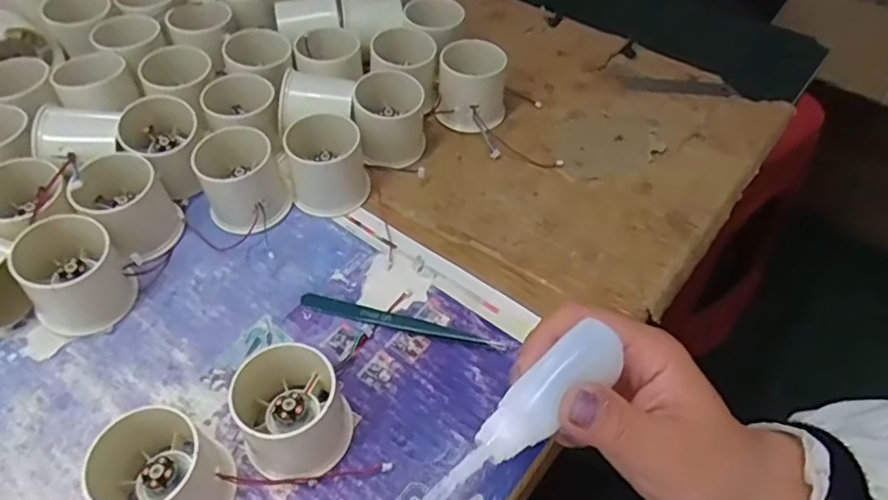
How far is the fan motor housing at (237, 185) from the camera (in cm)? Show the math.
Edges: (222, 128), (262, 230)
True span across the view: about 7.4 cm
Span in pixels = sqrt((262 - 222)^2 + (230 - 128)^2) = 110 px
Focal length: about 610 px
Distance = focal length * true span / span in pixels = 610 * 7.4 / 110 = 41.0 cm
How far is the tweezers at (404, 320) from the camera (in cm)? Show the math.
Edges: (301, 298), (506, 349)
True span across the view: about 12.9 cm
Span in pixels = sqrt((506 - 301)^2 + (349 - 298)^2) = 211 px
Distance = focal length * true span / span in pixels = 610 * 12.9 / 211 = 37.3 cm
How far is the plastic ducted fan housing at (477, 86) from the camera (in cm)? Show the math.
Edges: (472, 38), (472, 133)
True span across the view: about 7.4 cm
Span in pixels = 133 - 38 = 95 px
Distance = focal length * true span / span in pixels = 610 * 7.4 / 95 = 47.5 cm
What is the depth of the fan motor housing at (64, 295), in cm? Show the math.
Edges: (38, 221), (107, 329)
True span across the view: about 7.6 cm
Span in pixels = sqrt((107 - 38)^2 + (329 - 221)^2) = 128 px
Distance = focal length * true span / span in pixels = 610 * 7.6 / 128 = 36.2 cm
